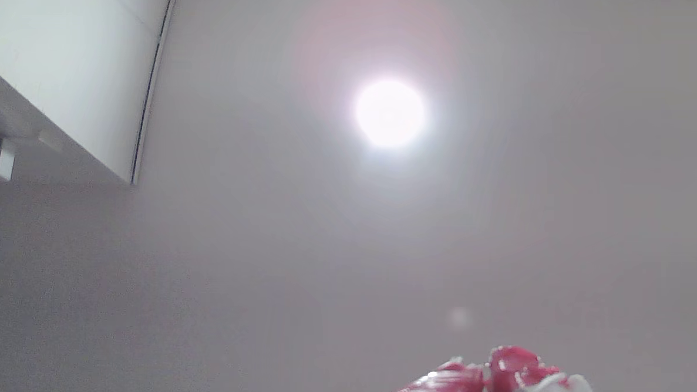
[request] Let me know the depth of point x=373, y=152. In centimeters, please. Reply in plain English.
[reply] Point x=373, y=152 appears at a camera distance of 139.1 cm.
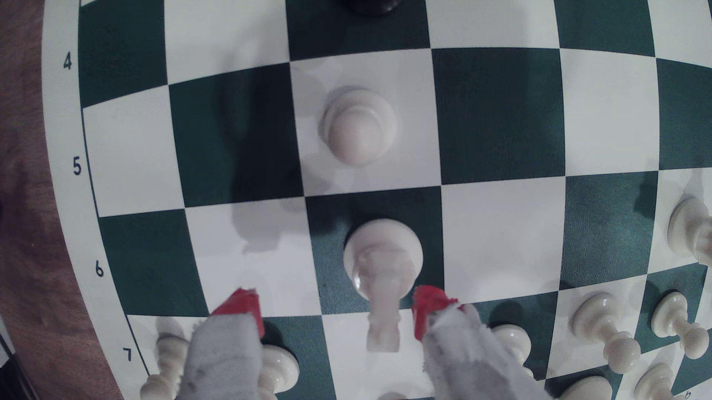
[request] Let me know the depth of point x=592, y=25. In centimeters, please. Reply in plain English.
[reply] Point x=592, y=25 appears at a camera distance of 10.4 cm.
